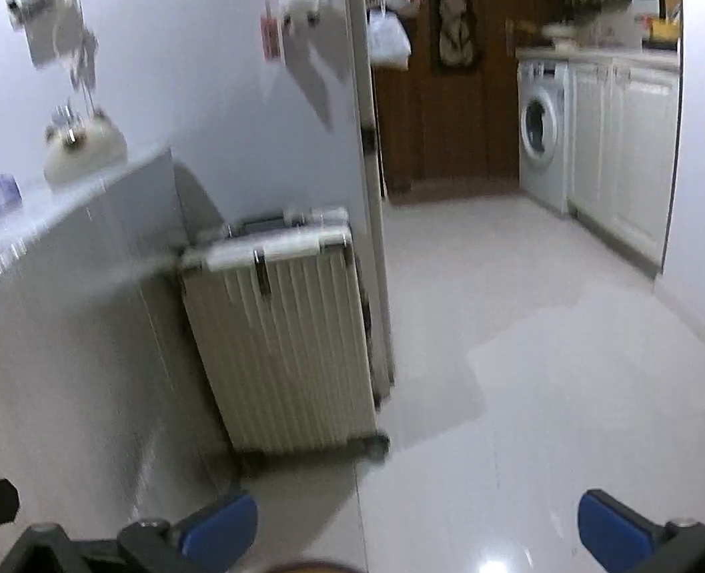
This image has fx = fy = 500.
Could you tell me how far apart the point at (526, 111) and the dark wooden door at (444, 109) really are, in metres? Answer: 0.550
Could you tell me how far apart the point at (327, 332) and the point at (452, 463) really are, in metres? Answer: 0.424
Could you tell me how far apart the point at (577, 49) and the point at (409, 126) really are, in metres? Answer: 1.203
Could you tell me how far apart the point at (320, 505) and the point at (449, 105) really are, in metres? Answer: 2.602
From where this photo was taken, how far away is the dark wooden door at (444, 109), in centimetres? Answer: 294.5
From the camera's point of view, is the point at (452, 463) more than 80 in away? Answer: no
